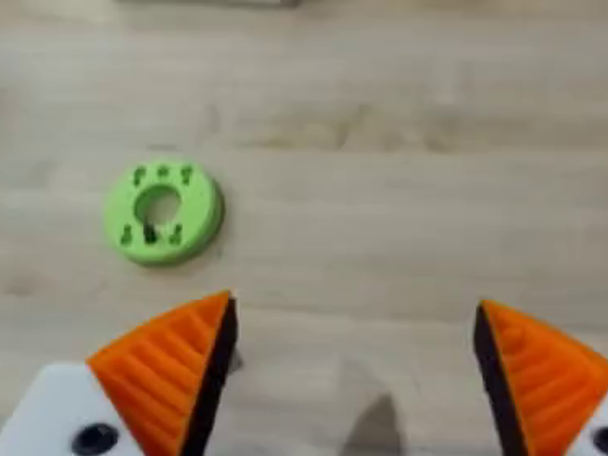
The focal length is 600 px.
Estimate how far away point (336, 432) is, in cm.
39.0
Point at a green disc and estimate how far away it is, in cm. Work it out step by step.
Pixel: (163, 243)
Edge pixels: (105, 211), (222, 211)
Apparent size = 222 - 105 = 117 px
Real size ≈ 9.0 cm
Distance = focal length * real size / apparent size = 600 * 9.0 / 117 = 46.2 cm
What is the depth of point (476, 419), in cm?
38.0
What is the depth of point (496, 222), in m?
0.425
